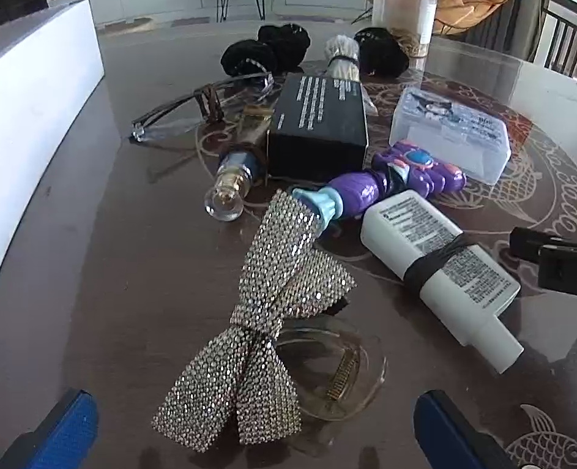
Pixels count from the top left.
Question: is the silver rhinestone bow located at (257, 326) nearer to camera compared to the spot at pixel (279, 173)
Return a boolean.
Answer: true

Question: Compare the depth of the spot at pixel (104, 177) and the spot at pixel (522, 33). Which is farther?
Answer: the spot at pixel (522, 33)

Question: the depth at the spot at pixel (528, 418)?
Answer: 134 mm

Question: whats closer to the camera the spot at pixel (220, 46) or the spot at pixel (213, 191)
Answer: the spot at pixel (213, 191)

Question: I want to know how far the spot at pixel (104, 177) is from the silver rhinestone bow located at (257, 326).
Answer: 193 mm

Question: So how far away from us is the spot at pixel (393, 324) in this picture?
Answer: 168 mm

